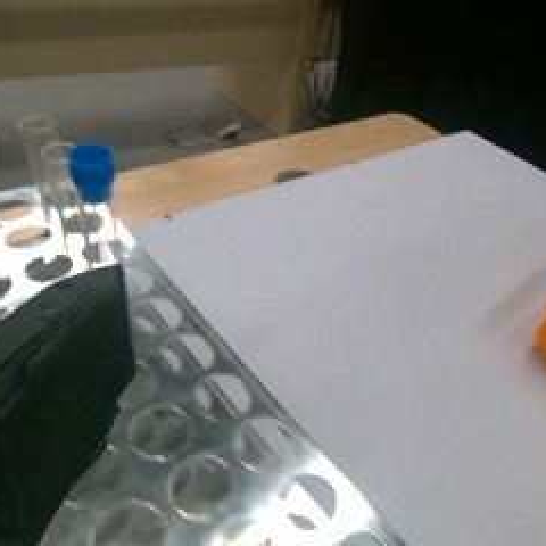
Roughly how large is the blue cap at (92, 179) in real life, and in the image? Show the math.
Physical span: about 2.2 cm
Opposite edges: (92, 144), (92, 203)
Span in the image = 203 - 144 = 59 px
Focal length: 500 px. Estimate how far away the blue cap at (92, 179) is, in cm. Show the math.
Depth = focal length * physical span / span in the image = 500 * 2.2 / 59 = 18.6 cm
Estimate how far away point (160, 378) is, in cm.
17.4
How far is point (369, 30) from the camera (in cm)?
136.1
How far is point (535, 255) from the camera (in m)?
0.413
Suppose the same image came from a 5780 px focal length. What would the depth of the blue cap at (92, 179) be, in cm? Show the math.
Depth = focal length * physical span / span in the image = 5780 * 2.2 / 59 = 215.5 cm
